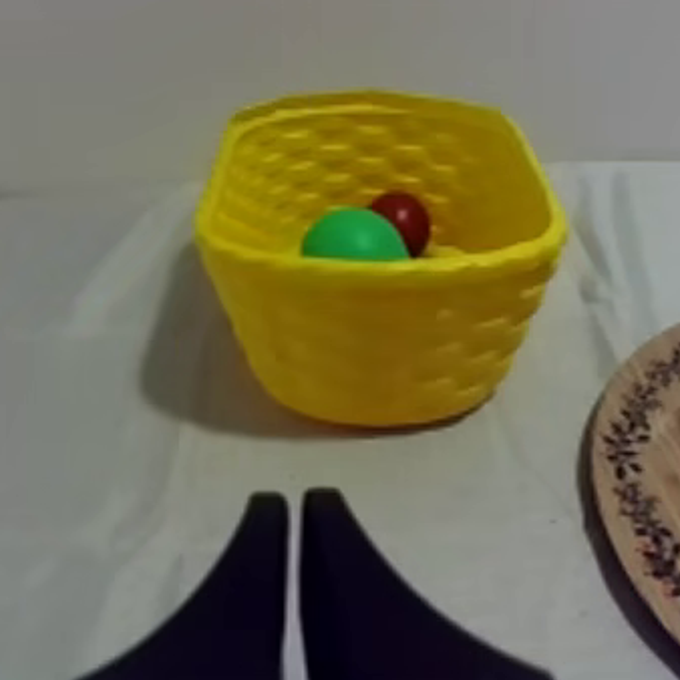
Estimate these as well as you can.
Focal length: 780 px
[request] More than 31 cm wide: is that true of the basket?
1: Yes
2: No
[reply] 2
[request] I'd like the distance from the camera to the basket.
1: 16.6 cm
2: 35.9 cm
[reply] 2
